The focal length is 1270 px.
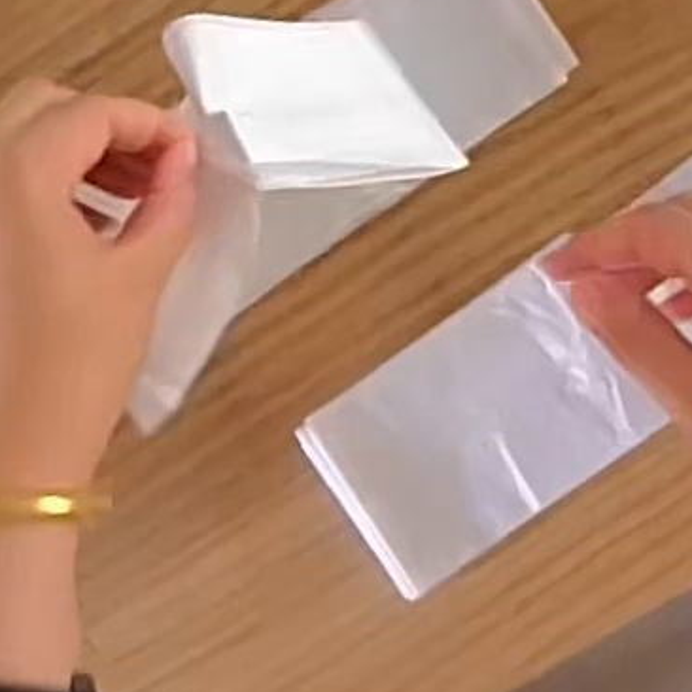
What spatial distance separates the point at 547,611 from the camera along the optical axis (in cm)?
49.4

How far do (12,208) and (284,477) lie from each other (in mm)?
179

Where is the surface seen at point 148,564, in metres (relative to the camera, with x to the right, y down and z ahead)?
(-0.079, 0.089, 0.527)

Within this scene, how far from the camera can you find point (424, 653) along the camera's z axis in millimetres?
495

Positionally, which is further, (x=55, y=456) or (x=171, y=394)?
(x=171, y=394)

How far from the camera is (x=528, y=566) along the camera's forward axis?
492mm

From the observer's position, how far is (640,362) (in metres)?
0.390

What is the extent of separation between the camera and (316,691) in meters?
0.505

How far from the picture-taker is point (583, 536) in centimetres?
48.9

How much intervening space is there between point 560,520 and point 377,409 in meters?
0.084

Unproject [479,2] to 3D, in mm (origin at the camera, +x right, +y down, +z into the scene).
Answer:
(54, -138, 514)

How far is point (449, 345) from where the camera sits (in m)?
0.500

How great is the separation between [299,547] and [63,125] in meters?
0.197

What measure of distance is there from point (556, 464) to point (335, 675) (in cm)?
12.1

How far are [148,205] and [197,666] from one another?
7.80 inches

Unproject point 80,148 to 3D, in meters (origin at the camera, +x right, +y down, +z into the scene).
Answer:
(-0.080, -0.060, 0.404)

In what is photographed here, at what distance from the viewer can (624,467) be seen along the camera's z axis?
485 millimetres

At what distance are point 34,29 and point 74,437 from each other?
0.239 m

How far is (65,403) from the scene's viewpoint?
39.5 centimetres
